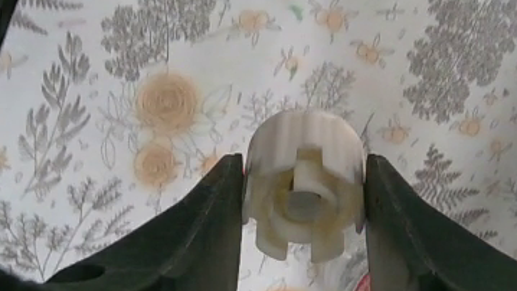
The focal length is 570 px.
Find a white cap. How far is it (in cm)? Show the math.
Position in the image: (306, 156)
Opposite edges: (303, 111), (303, 242)
Span in the image = 242 - 111 = 131 px
Physical span ≈ 3.4 cm
Depth = focal length * physical span / span in the image = 570 * 3.4 / 131 = 14.8 cm
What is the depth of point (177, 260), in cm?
8.1
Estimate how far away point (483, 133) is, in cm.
42.7
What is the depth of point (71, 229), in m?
0.369
